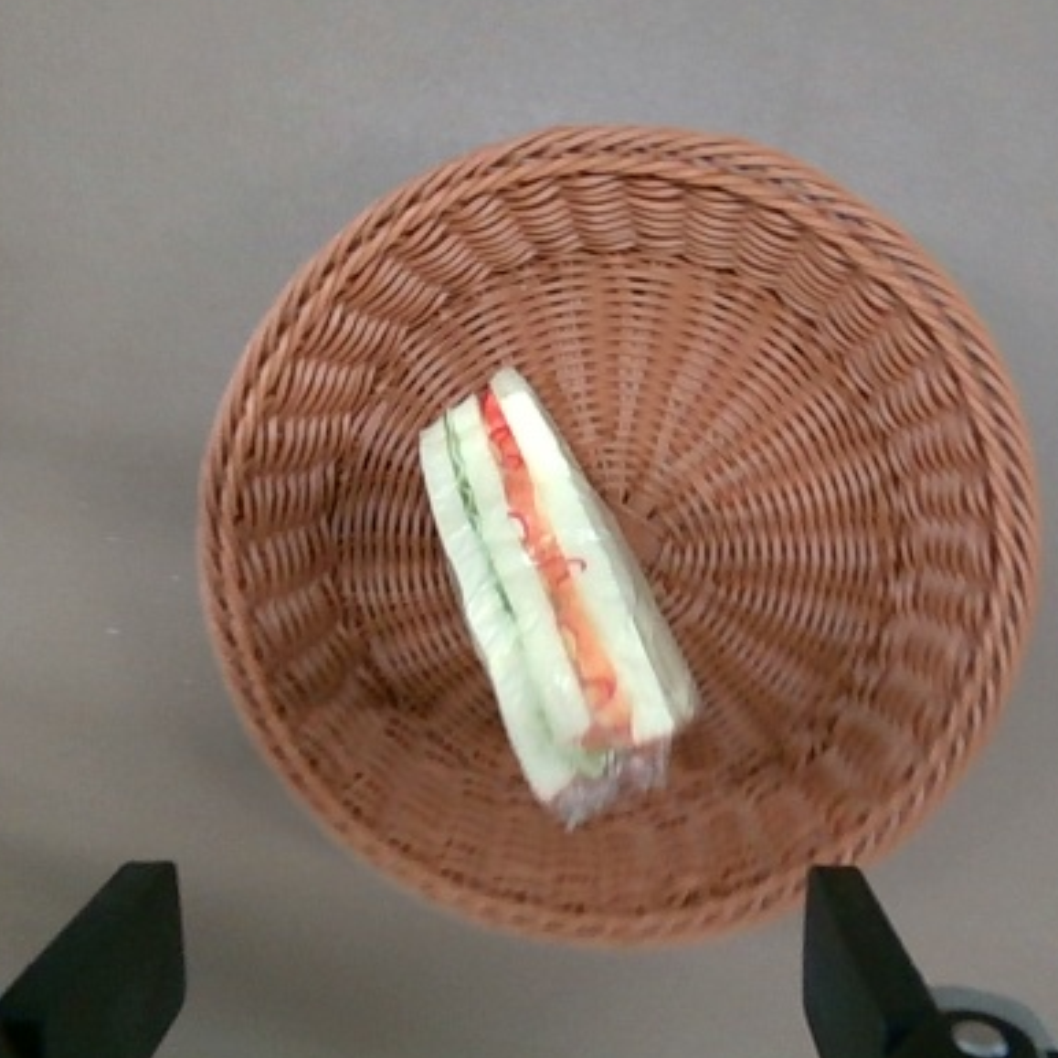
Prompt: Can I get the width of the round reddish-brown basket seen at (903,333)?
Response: about 29.0 cm

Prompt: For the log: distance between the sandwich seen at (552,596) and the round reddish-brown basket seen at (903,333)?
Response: about 15.1 cm

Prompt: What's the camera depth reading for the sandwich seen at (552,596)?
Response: about 33.2 cm

